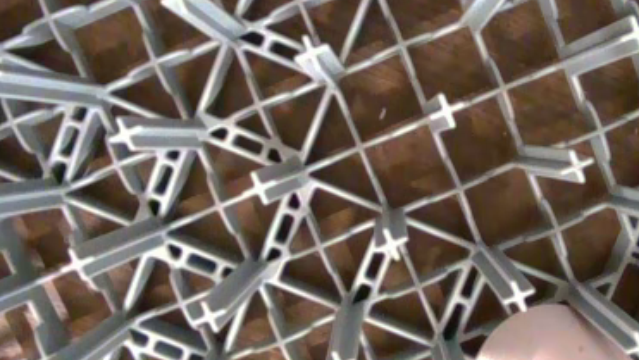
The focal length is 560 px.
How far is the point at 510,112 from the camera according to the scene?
26.8 centimetres

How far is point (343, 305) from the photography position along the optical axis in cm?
28.5

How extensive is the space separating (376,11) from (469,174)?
3.76 inches

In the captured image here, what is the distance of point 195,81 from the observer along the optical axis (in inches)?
11.69

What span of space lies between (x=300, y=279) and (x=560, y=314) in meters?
0.133

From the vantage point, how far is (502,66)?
27.8 cm

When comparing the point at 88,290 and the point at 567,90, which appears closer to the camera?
the point at 567,90

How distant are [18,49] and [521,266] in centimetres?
27.8

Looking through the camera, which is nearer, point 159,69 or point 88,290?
point 159,69

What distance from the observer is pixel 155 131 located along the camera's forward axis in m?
0.236

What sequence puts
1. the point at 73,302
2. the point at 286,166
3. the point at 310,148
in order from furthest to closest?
the point at 73,302, the point at 310,148, the point at 286,166

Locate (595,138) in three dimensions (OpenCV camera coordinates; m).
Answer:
(0.138, -0.021, 0.264)

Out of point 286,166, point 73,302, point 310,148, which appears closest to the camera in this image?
point 286,166

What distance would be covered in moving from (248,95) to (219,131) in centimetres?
2.4

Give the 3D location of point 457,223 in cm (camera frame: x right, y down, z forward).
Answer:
(7.2, 2.2, 28.3)

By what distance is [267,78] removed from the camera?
29.2 cm

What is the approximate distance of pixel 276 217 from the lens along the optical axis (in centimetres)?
29.1

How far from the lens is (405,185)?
0.288 metres

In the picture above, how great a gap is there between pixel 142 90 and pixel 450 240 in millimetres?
174

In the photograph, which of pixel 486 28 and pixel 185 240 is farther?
pixel 185 240

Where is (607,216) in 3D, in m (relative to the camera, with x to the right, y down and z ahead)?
(0.151, 0.019, 0.275)

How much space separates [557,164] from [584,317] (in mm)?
93

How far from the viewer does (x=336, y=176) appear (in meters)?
0.290
